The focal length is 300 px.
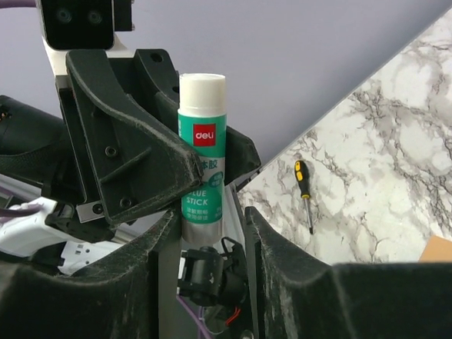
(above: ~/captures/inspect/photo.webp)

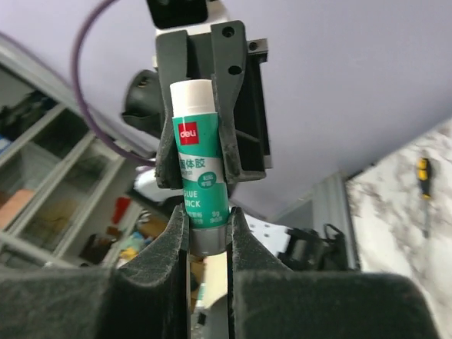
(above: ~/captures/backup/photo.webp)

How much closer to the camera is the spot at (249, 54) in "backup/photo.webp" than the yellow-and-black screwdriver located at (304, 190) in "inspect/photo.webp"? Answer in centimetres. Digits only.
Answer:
37.7
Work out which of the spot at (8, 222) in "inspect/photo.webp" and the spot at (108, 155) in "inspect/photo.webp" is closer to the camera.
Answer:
spot at (108, 155) in "inspect/photo.webp"
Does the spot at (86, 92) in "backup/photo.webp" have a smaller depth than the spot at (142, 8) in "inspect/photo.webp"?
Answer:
Nope.
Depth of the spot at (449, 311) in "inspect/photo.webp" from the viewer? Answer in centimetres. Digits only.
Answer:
3.0
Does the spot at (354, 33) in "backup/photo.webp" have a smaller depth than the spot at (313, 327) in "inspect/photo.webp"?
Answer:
Nope.
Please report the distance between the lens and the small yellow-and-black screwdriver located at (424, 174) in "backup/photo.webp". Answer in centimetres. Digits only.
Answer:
53.8
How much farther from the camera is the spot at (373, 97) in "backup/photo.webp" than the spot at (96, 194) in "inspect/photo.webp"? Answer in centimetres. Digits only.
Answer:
45.7
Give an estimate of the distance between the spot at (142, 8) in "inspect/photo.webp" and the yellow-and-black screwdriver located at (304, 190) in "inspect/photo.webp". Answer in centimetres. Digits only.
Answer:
43.6
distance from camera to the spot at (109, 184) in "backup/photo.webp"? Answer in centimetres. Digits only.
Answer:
262.0
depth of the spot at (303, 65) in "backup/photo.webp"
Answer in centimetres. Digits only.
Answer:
61.3
